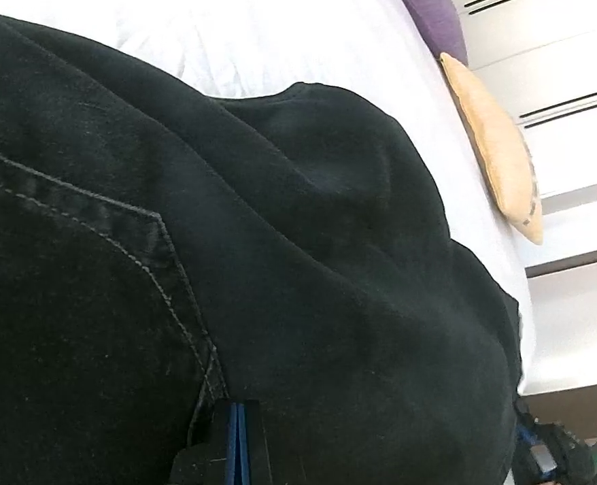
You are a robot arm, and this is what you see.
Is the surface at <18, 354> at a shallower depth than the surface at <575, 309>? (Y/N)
Y

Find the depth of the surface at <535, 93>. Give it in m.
2.34 meters

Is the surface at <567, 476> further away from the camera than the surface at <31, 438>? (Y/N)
Y

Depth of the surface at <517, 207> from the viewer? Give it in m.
0.93 meters

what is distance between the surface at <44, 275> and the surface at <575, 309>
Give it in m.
3.08 meters

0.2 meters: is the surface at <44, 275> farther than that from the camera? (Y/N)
N

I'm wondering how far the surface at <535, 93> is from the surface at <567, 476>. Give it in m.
2.64 meters

